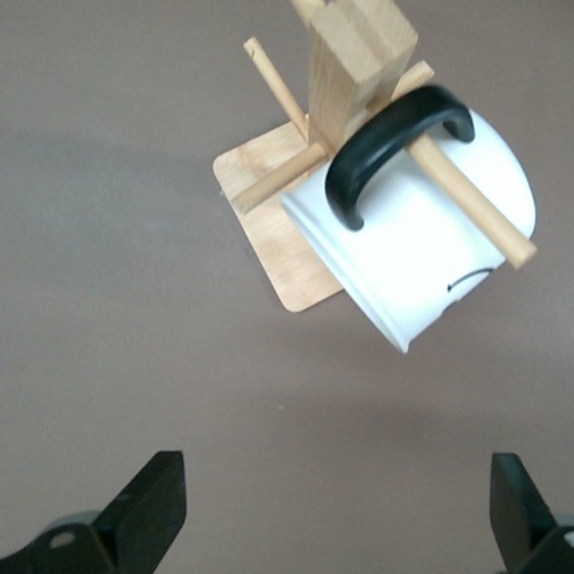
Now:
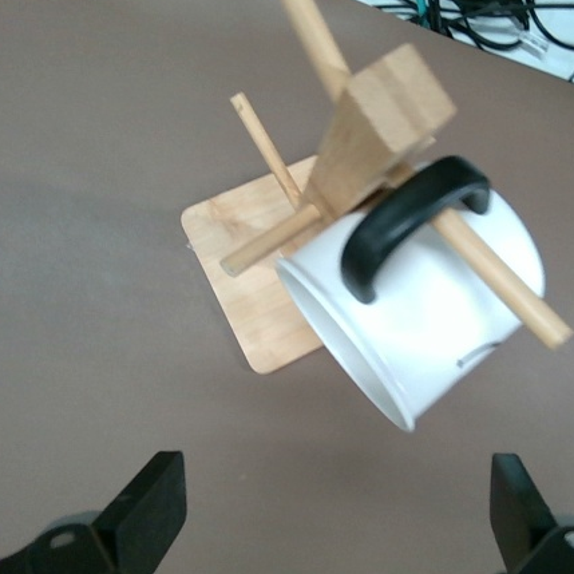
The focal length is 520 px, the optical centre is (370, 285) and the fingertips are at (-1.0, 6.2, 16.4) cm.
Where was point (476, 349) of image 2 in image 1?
[467, 274]
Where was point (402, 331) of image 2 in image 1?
[389, 257]
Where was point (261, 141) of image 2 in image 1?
[275, 84]
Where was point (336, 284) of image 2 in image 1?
[327, 214]
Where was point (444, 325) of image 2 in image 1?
[431, 251]
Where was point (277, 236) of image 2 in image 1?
[284, 174]
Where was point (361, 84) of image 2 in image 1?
[326, 18]
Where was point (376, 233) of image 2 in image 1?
[354, 162]
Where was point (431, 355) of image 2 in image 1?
[420, 280]
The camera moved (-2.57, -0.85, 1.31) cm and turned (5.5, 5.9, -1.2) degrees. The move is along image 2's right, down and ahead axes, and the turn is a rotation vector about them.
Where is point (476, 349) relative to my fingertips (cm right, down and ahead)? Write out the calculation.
Same point in image 1: (467, 274)
Lens distortion: small
With the camera's turn undone = (467, 274) rotated by (-5.5, -5.9, 1.2) degrees = (412, 325)
Shift in x = 412 - 476 = -64 px
Pixels from centre = 412 - 370 = 42 px
Depth = (focal length * move right - pixels from centre * move ahead) / shift = (520 * (-2.57) - 42 * 1.31) / (-64) = (-1336.4 - 55.02) / (-64) = -1391.42 / (-64) = 21.7 cm
Right of the camera = (x - centre x) * depth / focal length = (476 - 370) * 21.7 / 520 = 4.4 cm
Down from the camera = (y - centre y) * depth / focal length = (349 - 285) * 21.7 / 520 = 2.7 cm
Offset = (right, down, depth) - fingertips = (4.4, 2.7, 21.7) - (-1.0, 6.2, 16.4) = (5.4, -3.5, 5.3) cm
Is that point where the fingertips would close? no
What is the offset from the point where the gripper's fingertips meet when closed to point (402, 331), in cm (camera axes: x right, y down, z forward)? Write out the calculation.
Same point in image 1: (389, 257)
Lens distortion: small
With the camera's turn undone = (389, 257) rotated by (-5.5, -5.9, 1.2) degrees = (335, 307)
Shift in x = 335 - 402 = -67 px
Pixels from centre = 335 - 370 = -35 px
Depth = (focal length * move right - pixels from centre * move ahead) / shift = (520 * (-2.57) - (-35) * 1.31) / (-67) = (-1336.4 - (-45.85)) / (-67) = -1290.55 / (-67) = 19.3 cm
Right of the camera = (x - centre x) * depth / focal length = (402 - 370) * 19.3 / 520 = 1.2 cm
Down from the camera = (y - centre y) * depth / focal length = (331 - 285) * 19.3 / 520 = 1.7 cm
Offset = (right, down, depth) - fingertips = (1.2, 1.7, 19.3) - (-1.0, 6.2, 16.4) = (2.2, -4.5, 2.9) cm
Is that point where the fingertips would close? no
